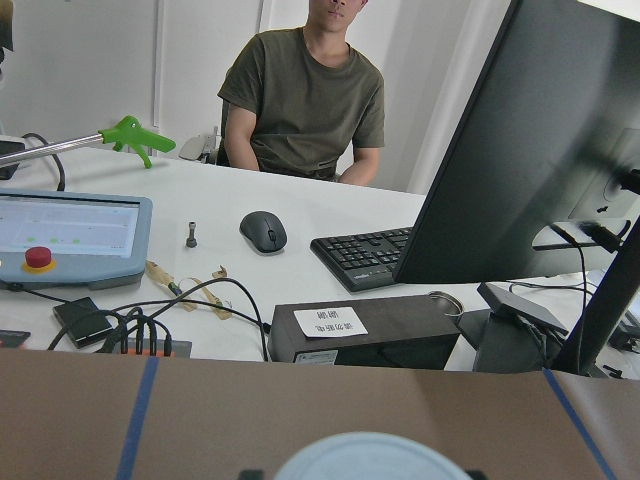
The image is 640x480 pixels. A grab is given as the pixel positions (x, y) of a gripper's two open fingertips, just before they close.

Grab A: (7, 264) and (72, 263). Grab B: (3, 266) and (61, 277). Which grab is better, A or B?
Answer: A

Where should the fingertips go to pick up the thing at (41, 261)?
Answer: [[10, 259], [69, 267]]

